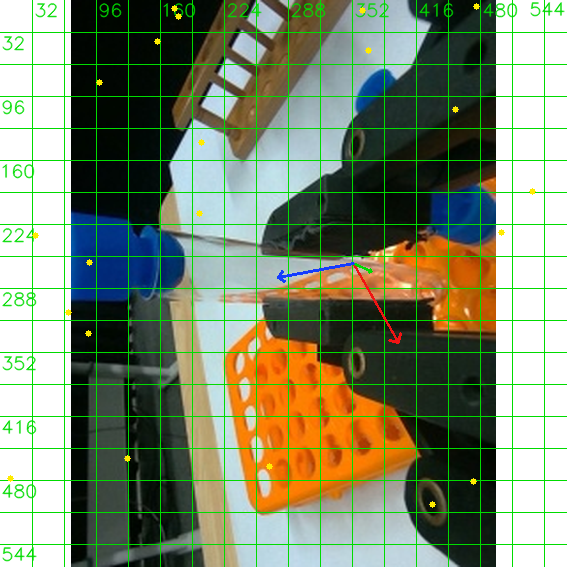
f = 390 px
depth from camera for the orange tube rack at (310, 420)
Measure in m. ~0.225 m.
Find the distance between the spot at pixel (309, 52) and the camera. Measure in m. ~0.383 m.
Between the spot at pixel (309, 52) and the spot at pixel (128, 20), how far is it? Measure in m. ~0.745 m.
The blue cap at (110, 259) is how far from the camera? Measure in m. ~0.061 m.
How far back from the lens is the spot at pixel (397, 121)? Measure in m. ~0.062 m.
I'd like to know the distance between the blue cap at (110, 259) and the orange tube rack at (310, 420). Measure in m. ~0.190 m.
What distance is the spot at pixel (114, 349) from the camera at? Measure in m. ~2.241 m.
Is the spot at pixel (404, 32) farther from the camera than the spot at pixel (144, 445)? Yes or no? No.
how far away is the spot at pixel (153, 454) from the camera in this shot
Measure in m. ~1.891 m.
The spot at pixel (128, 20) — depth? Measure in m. ~0.910 m.
